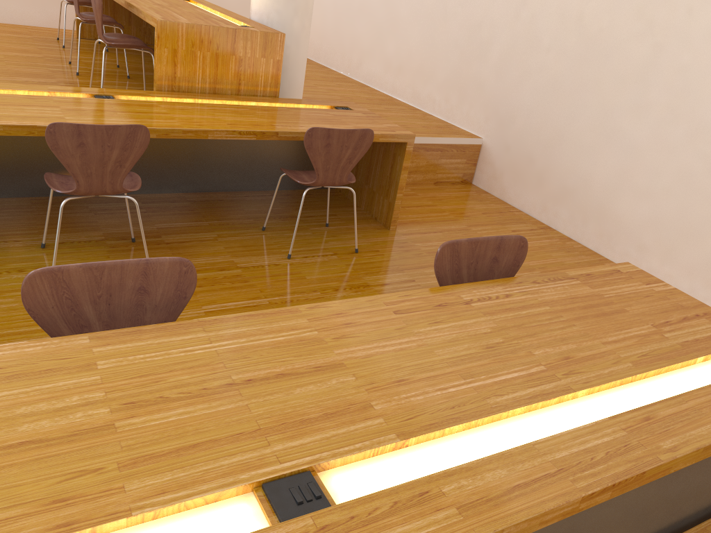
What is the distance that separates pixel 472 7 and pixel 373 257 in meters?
2.59

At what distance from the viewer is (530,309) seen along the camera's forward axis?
1.77 metres

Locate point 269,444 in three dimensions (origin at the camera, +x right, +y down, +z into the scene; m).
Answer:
(-0.16, 0.32, 1.12)

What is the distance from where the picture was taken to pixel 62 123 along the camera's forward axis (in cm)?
235

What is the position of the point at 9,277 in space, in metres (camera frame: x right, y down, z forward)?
(-1.46, 0.05, 2.60)

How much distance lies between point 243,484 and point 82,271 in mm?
686

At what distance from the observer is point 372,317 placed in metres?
1.59

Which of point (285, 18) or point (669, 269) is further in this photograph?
point (285, 18)

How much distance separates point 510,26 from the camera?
451 centimetres

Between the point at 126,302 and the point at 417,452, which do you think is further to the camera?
the point at 126,302

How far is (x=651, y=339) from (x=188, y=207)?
8.74ft

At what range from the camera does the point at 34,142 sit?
10.7ft

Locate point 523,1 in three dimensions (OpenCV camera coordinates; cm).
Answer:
(120, -189, 439)

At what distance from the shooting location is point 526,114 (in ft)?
14.6

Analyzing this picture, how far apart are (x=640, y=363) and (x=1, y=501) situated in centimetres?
144

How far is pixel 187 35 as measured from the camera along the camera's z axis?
3.44 m

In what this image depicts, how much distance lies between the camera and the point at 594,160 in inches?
157

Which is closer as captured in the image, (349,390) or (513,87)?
(349,390)

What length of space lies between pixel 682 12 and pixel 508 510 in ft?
11.0

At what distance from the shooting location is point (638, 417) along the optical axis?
138 cm

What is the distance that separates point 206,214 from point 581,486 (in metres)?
2.82

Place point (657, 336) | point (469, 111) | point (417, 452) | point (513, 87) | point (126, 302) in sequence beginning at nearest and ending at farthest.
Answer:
point (417, 452)
point (126, 302)
point (657, 336)
point (513, 87)
point (469, 111)

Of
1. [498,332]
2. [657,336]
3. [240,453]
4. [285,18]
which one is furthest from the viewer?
[285,18]
